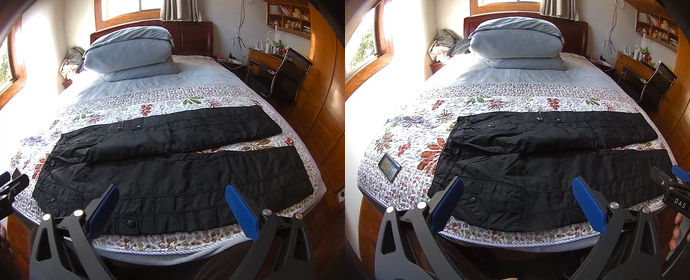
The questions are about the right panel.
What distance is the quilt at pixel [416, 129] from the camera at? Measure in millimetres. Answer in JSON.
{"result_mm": 453}
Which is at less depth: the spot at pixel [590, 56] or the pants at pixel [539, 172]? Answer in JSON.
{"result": "pants at pixel [539, 172]"}
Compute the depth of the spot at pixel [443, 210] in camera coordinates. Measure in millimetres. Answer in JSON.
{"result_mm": 73}
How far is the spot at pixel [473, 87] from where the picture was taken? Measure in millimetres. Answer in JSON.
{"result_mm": 721}
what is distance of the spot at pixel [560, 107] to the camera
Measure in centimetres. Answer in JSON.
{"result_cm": 58.4}
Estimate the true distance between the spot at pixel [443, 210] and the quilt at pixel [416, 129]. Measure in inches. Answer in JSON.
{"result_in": 21.9}
